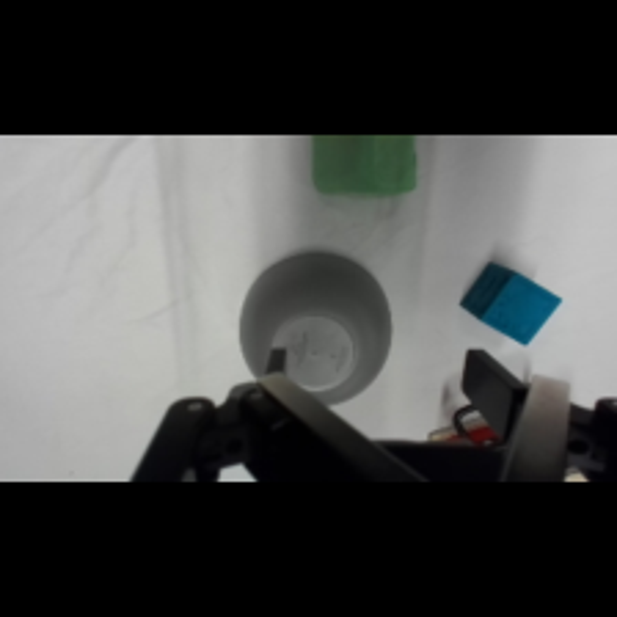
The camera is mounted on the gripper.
Question: Estimate the true distance between the point at (469, 326) and the point at (100, 409). Measure in centimeters. Number only.
Answer: 45.6

Question: Is the point at (100, 409) farther from the camera than the point at (442, 252), or is it the other way around?
Answer: point at (100, 409)

Question: Out of the point at (207, 387) and the point at (235, 172), which is closer in?
Answer: point at (235, 172)

